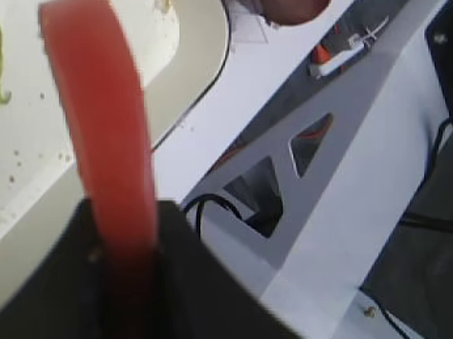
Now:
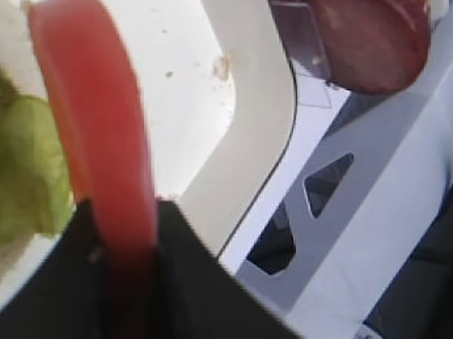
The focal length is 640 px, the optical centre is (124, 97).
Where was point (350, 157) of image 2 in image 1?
[329, 117]
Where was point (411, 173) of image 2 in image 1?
[389, 134]
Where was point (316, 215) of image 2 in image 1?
[301, 174]
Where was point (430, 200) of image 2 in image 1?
[413, 165]
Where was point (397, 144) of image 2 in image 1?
[371, 103]
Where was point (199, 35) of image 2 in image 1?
out of view
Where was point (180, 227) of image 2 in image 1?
on the gripper
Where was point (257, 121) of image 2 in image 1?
[195, 51]
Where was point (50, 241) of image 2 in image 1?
out of view
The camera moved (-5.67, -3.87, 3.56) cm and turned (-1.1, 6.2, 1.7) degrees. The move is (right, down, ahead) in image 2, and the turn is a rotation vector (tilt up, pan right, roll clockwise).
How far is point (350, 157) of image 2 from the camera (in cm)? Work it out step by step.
Match in image 1: (329, 117)
Lens distortion: small
Without the rotation = (329, 117) rotated by (1.1, -6.2, -1.7) degrees = (255, 99)
Shift in x = 255 - 350 = -95 px
Pixels from centre = 255 - 124 = 131 px
Depth = (focal length * move right - pixels from centre * move ahead) / shift = (640 * (-5.67) - 131 * 3.56) / (-95) = (-3628.8 - 466.36) / (-95) = -4095.16 / (-95) = 43.1 cm
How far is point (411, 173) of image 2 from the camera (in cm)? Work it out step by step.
Match in image 1: (389, 134)
Lens distortion: small
Without the rotation = (389, 134) rotated by (1.1, -6.2, -1.7) degrees = (312, 114)
Shift in x = 312 - 411 = -99 px
Pixels from centre = 312 - 124 = 188 px
Depth = (focal length * move right - pixels from centre * move ahead) / shift = (640 * (-5.67) - 188 * 3.56) / (-99) = (-3628.8 - 669.28) / (-99) = -4298.08 / (-99) = 43.4 cm
